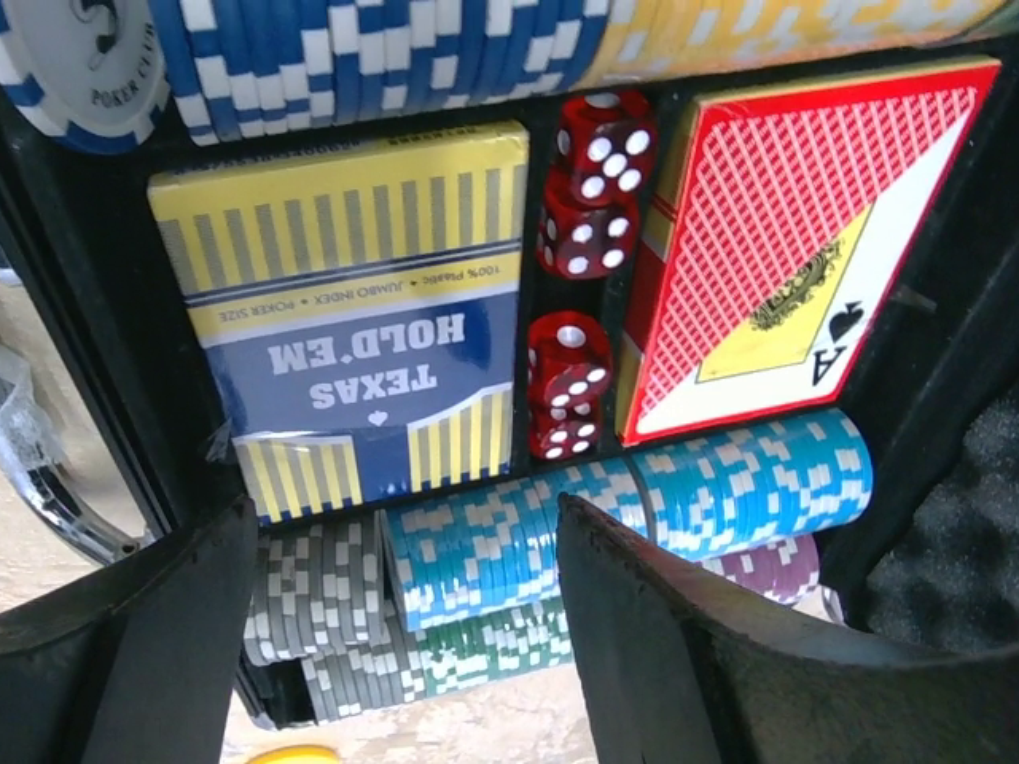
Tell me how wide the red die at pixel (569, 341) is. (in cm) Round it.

2 centimetres

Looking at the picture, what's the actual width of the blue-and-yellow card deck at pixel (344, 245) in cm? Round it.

6 centimetres

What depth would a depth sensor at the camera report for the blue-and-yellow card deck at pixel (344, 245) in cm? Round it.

12 centimetres

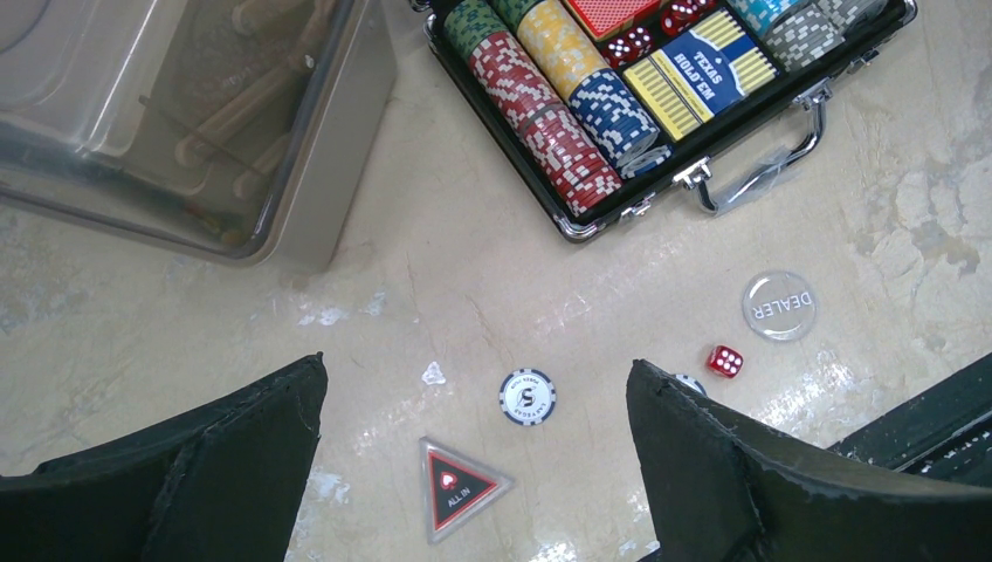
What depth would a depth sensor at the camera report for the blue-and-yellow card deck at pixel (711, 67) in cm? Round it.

36 centimetres

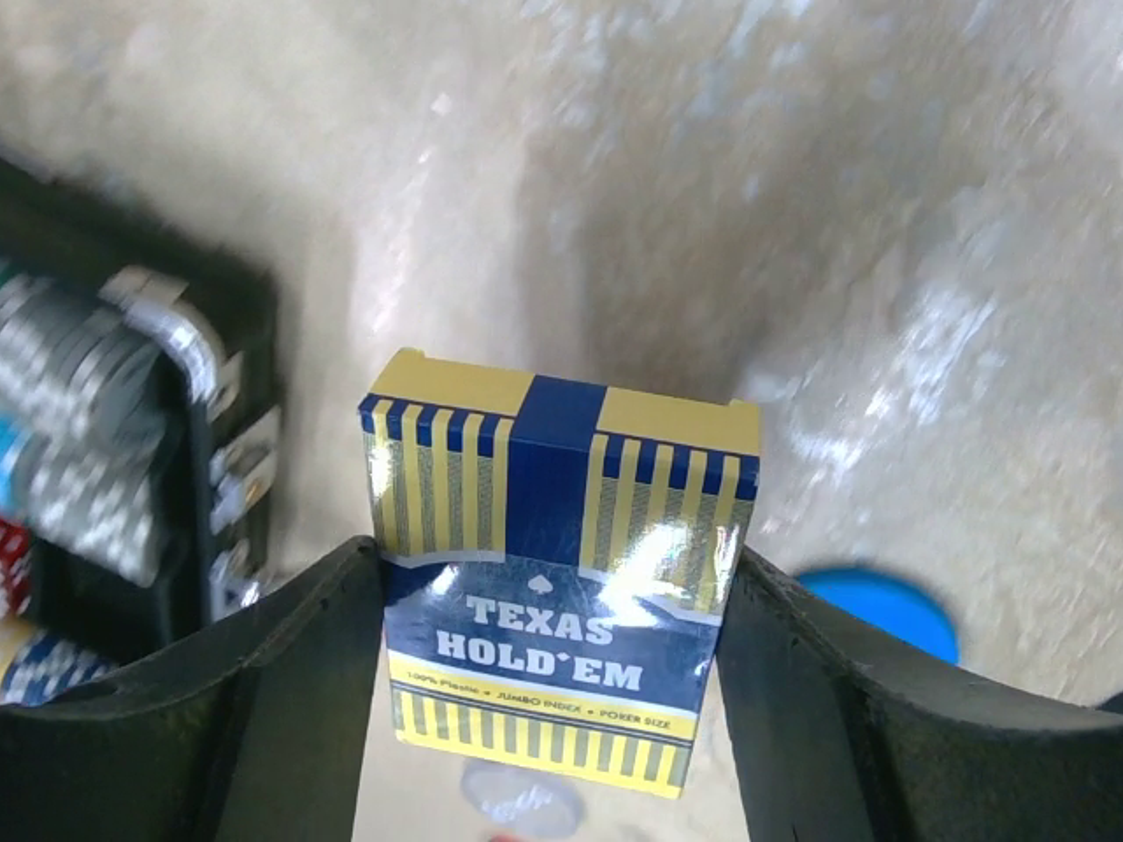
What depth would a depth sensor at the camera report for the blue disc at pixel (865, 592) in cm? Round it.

18 centimetres

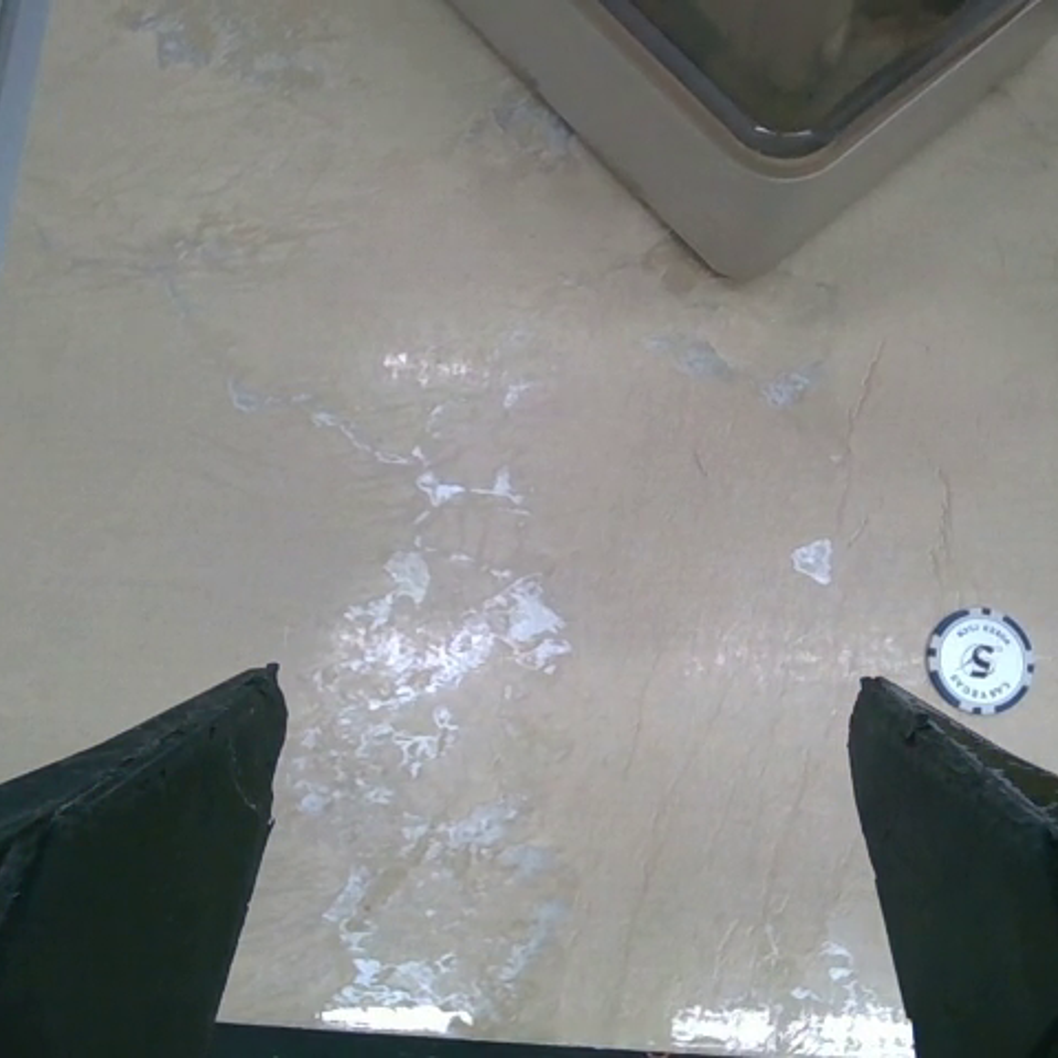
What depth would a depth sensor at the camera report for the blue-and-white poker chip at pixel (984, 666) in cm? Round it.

36 centimetres

